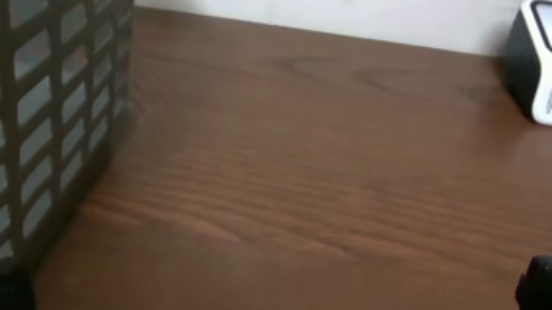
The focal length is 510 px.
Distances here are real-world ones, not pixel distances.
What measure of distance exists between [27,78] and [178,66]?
27.9cm

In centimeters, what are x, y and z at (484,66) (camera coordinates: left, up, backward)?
(-24.0, 10.3, -57.7)

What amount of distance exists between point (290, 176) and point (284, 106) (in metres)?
0.10

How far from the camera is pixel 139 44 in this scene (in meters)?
0.52

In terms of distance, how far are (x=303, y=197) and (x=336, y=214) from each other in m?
0.03

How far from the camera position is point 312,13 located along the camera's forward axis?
23.67 inches

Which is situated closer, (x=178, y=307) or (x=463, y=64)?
(x=178, y=307)

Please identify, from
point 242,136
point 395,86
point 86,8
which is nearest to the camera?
point 86,8

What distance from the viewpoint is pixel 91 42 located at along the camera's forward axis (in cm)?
27.6

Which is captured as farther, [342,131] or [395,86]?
[395,86]

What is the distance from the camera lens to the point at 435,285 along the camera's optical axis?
316 millimetres

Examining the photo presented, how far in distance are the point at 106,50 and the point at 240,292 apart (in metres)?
0.17

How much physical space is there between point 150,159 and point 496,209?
0.849ft

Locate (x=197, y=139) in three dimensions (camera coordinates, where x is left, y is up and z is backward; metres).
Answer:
(0.063, 0.013, -0.403)

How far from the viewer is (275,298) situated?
0.29m

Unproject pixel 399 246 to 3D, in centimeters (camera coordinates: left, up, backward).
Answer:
(-8.1, -5.9, -33.8)

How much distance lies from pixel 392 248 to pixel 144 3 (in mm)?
438

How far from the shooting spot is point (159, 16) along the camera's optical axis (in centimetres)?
58.3

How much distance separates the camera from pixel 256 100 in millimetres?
459

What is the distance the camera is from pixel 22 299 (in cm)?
9.6

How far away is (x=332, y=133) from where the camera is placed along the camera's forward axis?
0.43 m

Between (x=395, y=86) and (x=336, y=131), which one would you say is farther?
(x=395, y=86)

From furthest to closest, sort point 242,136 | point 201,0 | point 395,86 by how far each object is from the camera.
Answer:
point 201,0 → point 395,86 → point 242,136
